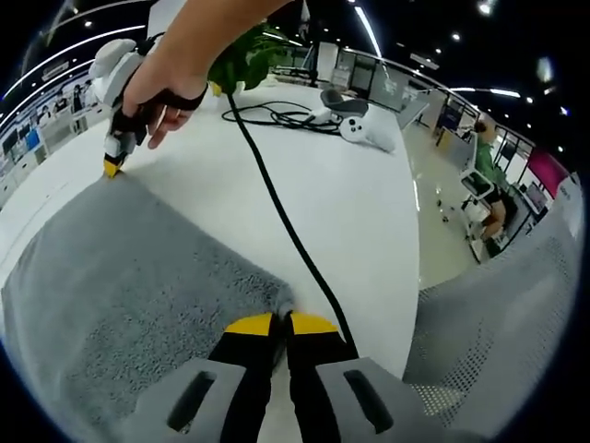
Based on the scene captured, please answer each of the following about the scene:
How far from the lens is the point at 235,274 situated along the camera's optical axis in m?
0.140

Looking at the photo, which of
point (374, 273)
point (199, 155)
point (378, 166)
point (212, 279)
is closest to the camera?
point (212, 279)

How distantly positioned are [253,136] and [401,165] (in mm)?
311

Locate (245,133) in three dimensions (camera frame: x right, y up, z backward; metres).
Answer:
(-0.083, 0.174, -0.338)

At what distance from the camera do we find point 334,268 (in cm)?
16.2

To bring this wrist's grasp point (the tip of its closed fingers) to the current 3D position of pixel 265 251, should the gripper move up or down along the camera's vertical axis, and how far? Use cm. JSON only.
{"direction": "up", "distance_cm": 2.8}

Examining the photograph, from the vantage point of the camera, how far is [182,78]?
121 mm

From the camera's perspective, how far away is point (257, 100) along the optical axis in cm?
60.4

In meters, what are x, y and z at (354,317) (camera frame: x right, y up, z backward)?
(0.050, -0.071, -0.132)

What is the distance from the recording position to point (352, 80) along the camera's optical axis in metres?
4.782

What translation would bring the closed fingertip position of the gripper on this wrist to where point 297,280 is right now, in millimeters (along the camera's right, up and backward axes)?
(9, 7, -26)

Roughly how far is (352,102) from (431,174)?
3065 mm

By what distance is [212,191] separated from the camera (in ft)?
0.692

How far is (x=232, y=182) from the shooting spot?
22.8 cm

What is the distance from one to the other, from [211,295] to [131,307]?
69 mm

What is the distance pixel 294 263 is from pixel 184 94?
19.8cm

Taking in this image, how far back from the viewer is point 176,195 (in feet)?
0.653

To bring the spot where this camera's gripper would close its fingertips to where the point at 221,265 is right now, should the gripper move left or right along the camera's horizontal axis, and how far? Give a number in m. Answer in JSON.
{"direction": "left", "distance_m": 0.050}

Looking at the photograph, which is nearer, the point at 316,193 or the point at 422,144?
the point at 316,193

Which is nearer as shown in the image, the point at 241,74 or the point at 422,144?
the point at 241,74

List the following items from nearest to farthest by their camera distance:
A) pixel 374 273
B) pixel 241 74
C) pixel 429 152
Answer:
pixel 374 273, pixel 241 74, pixel 429 152

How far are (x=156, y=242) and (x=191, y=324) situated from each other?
85 millimetres

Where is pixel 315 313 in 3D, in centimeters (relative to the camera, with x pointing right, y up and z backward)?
(1.9, -6.4, -13.2)

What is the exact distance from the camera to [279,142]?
331mm

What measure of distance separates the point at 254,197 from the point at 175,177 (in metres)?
0.118

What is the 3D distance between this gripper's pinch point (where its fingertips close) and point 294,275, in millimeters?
31

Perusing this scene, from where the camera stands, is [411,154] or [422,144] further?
[422,144]
